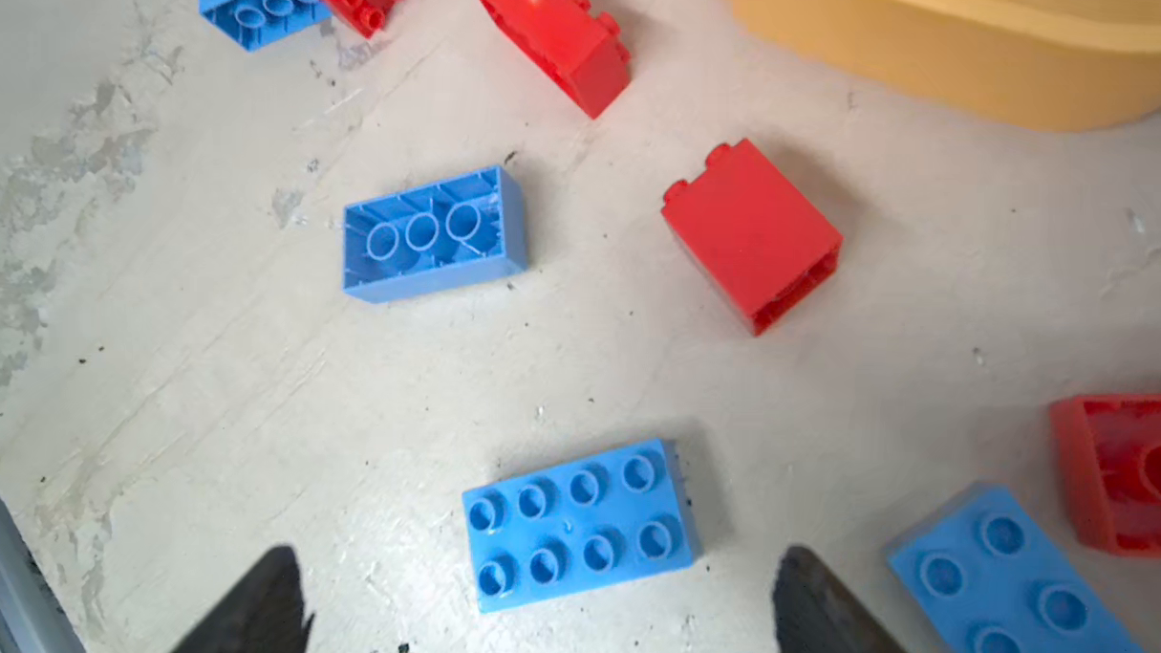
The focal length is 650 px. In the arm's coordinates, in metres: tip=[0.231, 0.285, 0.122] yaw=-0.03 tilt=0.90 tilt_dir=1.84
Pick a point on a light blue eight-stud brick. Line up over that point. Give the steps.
Light blue eight-stud brick: pixel (582, 524)
Spot straight below the gripper: (657, 562)
Offset right in the image: about -0.021 m
Offset up in the image: about 0.008 m
Image right, in the arm's axes = (cos(yaw), sin(yaw)) = (cos(-0.03), sin(-0.03)) = (1.000, -0.030)
Image up, in the arm's axes = (-sin(yaw), cos(yaw)) = (0.030, 1.000)
Move = offset right * image right + offset up * image up = -0.021 * (1.000, -0.030) + 0.008 * (0.030, 1.000) = (-0.021, 0.009) m
New position = tip + move = (0.231, 0.285) + (-0.021, 0.009) = (0.210, 0.294) m
Distance to move = sqrt((-0.021)^2 + 0.009^2) = 0.023 m
Lined up before moving (within 0.02 m)? 0.023 >= 0.02, so no
